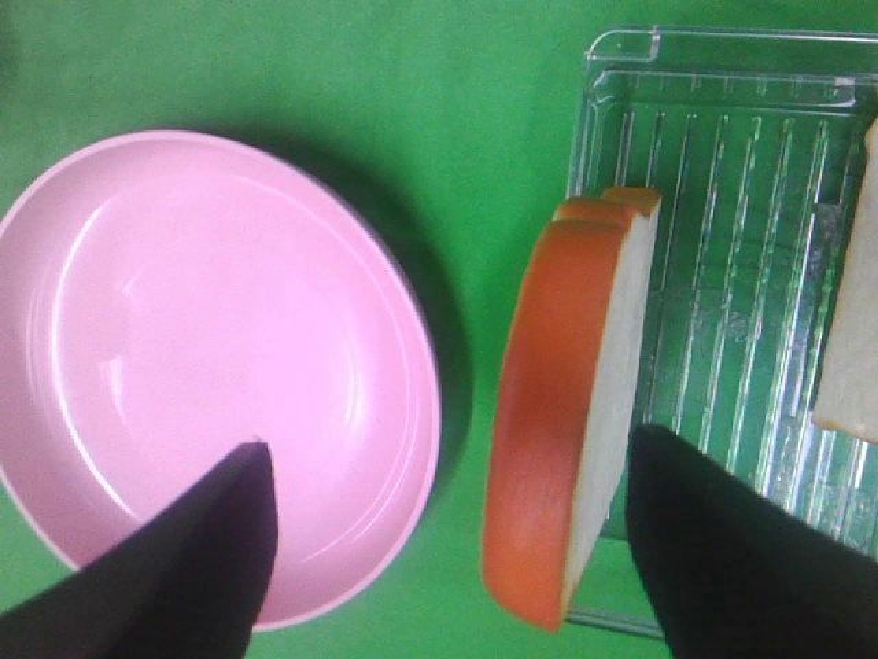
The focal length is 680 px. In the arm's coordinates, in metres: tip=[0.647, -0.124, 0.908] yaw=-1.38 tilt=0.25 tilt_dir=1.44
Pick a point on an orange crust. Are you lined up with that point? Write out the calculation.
Orange crust: at (556, 335)
Spot straight below the gripper: (530, 267)
Gap right in the picture ≈ 0.017 m
Gap up in the picture ≈ 0.015 m (as if seen from straight overhead; perspective puts the point's pixel below the landing spot)
Picture right, in the arm's axes = (cos(yaw), sin(yaw)) = (cos(-1.38), sin(-1.38)) = (0.190, -0.982)
Picture up, in the arm's axes = (-sin(yaw), cos(yaw)) = (0.982, 0.190)
Move = gap right × picture right + gap up × picture up = 0.017 × (0.190, -0.982) + 0.015 × (0.982, 0.190) = (0.018, -0.014) m
Goal = tip + move = (0.647, -0.124) + (0.018, -0.014) = (0.665, -0.138) m
Distance to move = √(0.018² + (-0.014)²) = 0.023 m
Lined up (within 0.02 m)? 0.023 ≥ 0.02, so no
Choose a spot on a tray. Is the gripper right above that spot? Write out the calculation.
Tray: at (745, 124)
Spot straight below the gripper: (530, 267)
Gap right in the picture ≈ 0.076 m
Gap up in the picture ≈ 0.058 m
Picture right, in the arm's axes = (cos(yaw), sin(yaw)) = (cos(-1.38), sin(-1.38)) = (0.190, -0.982)
Picture up, in the arm's axes = (-sin(yaw), cos(yaw)) = (0.982, 0.190)
Move = gap right × picture right + gap up × picture up = 0.076 × (0.190, -0.982) + 0.058 × (0.982, 0.190) = (0.071, -0.064) m
Goal = tip + move = (0.647, -0.124) + (0.071, -0.064) = (0.718, -0.188) m
Distance to move = √(0.071² + (-0.064)²) = 0.096 m
Lined up (within 0.02 m)? 0.096 ≥ 0.02, so no
